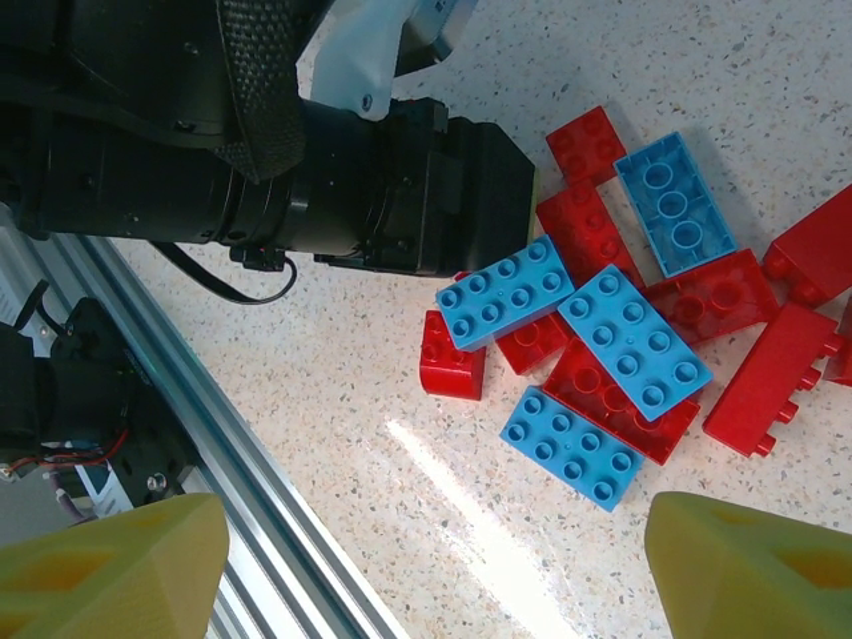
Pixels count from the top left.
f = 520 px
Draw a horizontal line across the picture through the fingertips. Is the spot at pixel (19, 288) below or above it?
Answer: above
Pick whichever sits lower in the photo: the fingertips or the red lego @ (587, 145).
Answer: the fingertips
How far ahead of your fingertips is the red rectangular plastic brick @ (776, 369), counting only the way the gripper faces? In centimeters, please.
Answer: ~11.1 cm
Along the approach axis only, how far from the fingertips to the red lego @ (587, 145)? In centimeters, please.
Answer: ~21.0 cm
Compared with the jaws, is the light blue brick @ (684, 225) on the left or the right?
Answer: right
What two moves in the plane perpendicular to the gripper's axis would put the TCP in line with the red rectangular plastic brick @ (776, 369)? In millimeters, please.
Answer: right by 139 mm, then down by 36 mm
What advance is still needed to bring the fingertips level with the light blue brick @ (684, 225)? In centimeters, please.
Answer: ~16.7 cm
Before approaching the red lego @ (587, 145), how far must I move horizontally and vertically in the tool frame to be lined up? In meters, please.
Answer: right by 0.079 m, then up by 0.037 m
